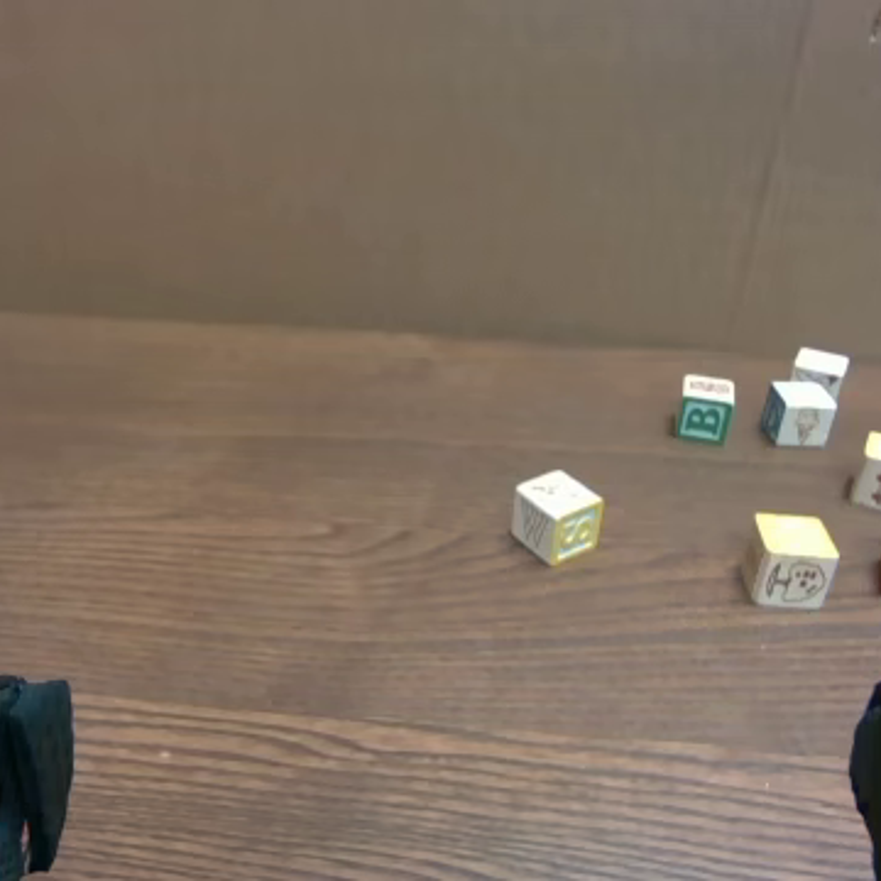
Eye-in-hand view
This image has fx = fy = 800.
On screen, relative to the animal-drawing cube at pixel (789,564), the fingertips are lower.
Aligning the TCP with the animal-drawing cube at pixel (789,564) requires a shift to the right.
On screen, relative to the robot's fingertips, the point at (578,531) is higher.
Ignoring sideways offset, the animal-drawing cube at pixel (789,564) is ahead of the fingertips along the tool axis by 22.0 centimeters.
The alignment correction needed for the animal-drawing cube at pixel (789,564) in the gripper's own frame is 15.8 centimeters to the right and 13.0 centimeters down.
